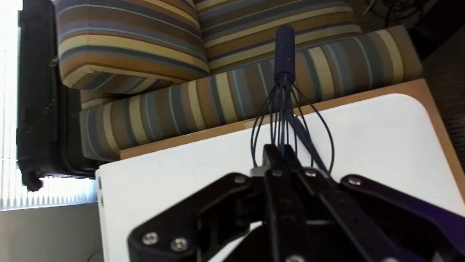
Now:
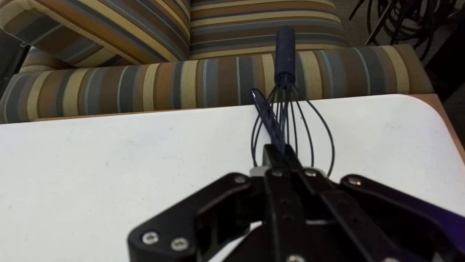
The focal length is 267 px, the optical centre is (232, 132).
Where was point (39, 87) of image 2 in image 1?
[109, 122]
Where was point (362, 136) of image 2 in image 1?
[368, 131]
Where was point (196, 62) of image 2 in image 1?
[225, 74]
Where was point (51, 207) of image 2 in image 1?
hidden
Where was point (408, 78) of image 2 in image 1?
[402, 63]
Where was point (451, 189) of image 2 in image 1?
[429, 162]
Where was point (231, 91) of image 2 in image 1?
[262, 99]
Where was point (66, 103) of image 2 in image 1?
[135, 132]
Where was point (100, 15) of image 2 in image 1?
[137, 51]
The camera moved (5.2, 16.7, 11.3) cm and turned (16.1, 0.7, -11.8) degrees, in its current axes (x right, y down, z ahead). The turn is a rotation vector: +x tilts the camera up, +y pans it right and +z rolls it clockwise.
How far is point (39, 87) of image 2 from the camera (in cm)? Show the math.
In image 1: (109, 122)
Lens distortion: small
Corrected for the turn = (109, 122) rotated by (-16.1, -0.7, 11.8) degrees = (100, 172)
Shift in y = 172 - 87 = 85 px
Pixels from centre = 172 - 132 = 40 px
Depth = (focal length × move down - pixels from centre × move ahead) / shift = (267 × 16.7 - 40 × 11.3) / 85 = (4458.9 - 452) / 85 = 4006.9 / 85 = 47.1 cm
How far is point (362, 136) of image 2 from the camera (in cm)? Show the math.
In image 1: (368, 131)
Lens distortion: small
Corrected for the turn = (368, 131) rotated by (-16.1, -0.7, 11.8) degrees = (360, 237)
Shift in y = 237 - 136 = 101 px
Pixels from centre = 237 - 132 = 105 px
Depth = (focal length × move down - pixels from centre × move ahead) / shift = (267 × 16.7 - 105 × 11.3) / 101 = (4458.9 - 1186.5) / 101 = 3272.4 / 101 = 32.4 cm
